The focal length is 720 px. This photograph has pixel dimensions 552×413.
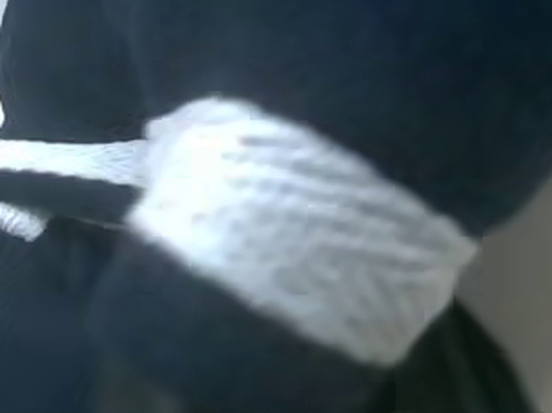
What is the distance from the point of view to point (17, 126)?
0.291ft

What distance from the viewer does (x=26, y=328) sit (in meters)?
0.070

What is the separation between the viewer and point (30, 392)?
0.223ft

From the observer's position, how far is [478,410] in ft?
0.219

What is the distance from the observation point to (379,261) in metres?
0.060
